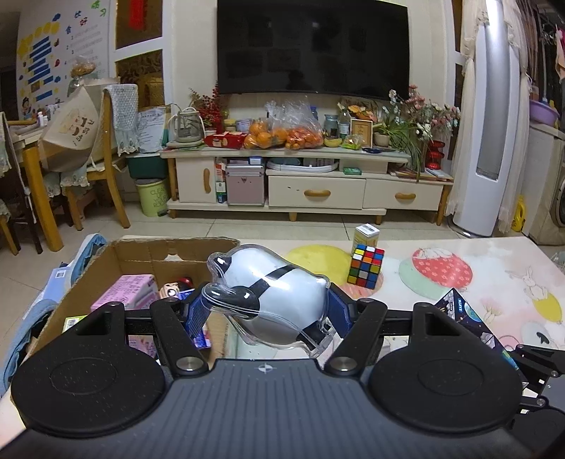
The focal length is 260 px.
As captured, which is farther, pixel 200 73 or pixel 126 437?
pixel 200 73

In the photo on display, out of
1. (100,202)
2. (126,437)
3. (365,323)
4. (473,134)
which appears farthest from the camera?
(100,202)

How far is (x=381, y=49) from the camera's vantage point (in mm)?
1117

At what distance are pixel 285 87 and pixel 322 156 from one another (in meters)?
0.465

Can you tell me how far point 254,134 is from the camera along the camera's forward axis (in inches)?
49.85

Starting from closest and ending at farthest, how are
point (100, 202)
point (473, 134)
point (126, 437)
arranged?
point (126, 437)
point (473, 134)
point (100, 202)

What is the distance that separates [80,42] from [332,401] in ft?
8.804

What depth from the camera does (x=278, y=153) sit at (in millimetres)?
1281

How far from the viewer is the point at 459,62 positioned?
1055 millimetres

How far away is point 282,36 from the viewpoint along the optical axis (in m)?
1.193

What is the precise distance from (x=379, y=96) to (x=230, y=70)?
2.845ft

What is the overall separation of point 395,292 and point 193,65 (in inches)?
65.59

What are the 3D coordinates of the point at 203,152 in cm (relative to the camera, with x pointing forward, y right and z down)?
(134.6, -32.7, -43.3)

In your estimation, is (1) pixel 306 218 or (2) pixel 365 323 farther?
(1) pixel 306 218

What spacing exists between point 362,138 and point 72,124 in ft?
5.357

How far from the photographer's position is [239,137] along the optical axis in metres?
1.304

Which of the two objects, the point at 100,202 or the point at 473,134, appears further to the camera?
the point at 100,202

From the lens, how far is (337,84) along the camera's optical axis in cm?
126.1

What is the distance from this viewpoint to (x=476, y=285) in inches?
12.85

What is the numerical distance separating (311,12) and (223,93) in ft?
2.391

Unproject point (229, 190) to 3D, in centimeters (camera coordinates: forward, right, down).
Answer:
(137.0, -18.2, -22.8)

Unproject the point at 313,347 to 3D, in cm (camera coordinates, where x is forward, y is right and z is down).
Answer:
(12.1, 2.4, 5.6)

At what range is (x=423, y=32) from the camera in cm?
108.3
